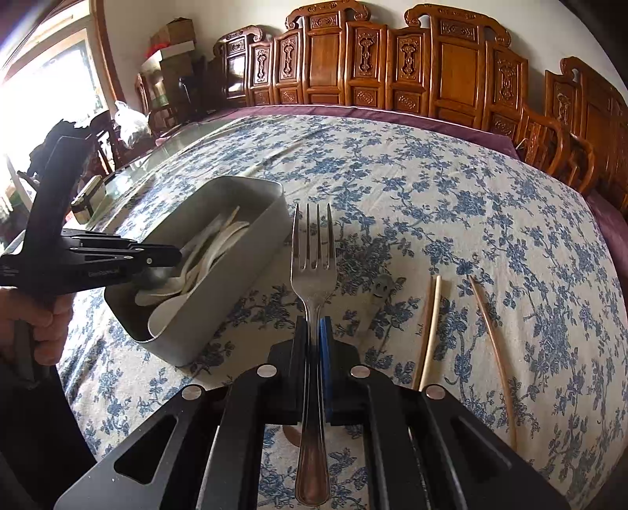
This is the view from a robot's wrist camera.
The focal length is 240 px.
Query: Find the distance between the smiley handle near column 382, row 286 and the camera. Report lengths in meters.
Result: Maybe 0.211 m.
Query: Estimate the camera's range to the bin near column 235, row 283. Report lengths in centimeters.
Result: I'd estimate 20.7 cm.
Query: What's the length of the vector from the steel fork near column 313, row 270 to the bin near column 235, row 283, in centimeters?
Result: Close to 9.4 cm.
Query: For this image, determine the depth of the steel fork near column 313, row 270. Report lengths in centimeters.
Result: Maybe 14.4 cm.
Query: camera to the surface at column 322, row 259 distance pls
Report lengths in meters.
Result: 0.147 m from the camera.
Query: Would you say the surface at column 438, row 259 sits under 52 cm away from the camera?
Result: Yes.
